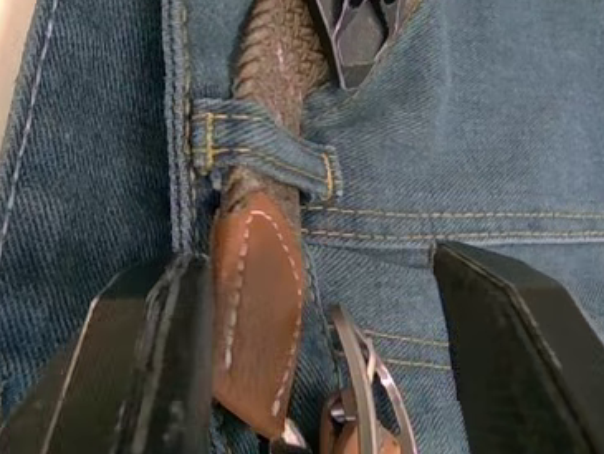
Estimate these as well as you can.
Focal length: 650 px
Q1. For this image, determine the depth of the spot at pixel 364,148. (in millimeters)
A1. 143 mm.

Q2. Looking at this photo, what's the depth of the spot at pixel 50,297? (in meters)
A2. 0.099 m.

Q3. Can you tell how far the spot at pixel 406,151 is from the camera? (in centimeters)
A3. 15.3 cm.

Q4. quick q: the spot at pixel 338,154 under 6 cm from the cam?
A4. No.

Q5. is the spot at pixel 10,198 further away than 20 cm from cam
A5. No.

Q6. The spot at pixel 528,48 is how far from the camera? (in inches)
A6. 7.8 in.

